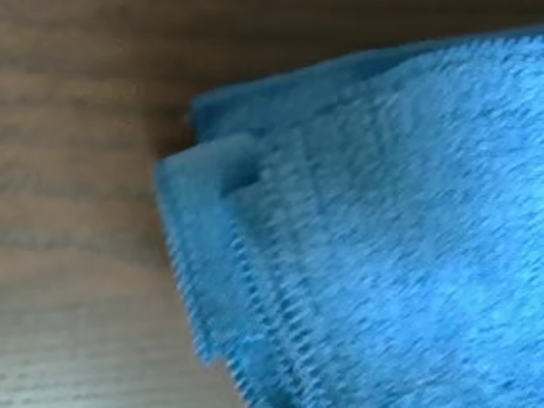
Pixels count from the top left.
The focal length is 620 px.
Has the stitched hem near <276, 334> got more than 100 mm of space between it and the camera? (yes/no) yes
Has pixel <416, 121> got more than 200 mm of space between it and the camera? (yes/no) no
Has pixel <437, 380> got more than 300 mm of space between it and the camera? (yes/no) no
